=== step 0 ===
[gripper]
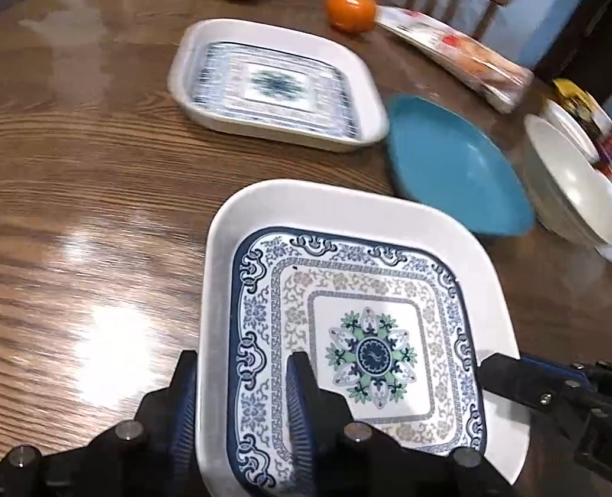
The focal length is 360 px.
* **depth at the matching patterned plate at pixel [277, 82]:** 10.8 in.
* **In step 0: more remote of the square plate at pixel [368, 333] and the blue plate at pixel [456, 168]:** The blue plate.
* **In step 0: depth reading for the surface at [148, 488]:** 2.4 in.
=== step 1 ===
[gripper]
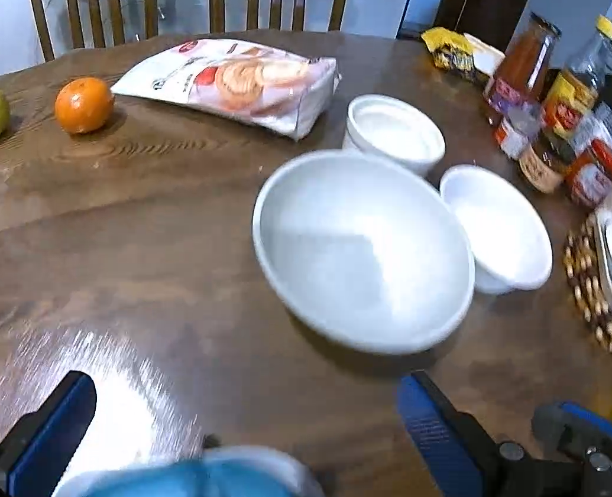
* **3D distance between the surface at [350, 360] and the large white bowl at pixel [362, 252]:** 3.2 in.
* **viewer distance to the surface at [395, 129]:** 12.2 in.
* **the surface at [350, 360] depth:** 8.9 in.
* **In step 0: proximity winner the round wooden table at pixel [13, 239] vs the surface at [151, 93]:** The round wooden table at pixel [13, 239].
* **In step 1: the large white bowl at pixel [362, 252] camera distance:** 10.5 in.
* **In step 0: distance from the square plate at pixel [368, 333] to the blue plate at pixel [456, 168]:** 7.7 in.
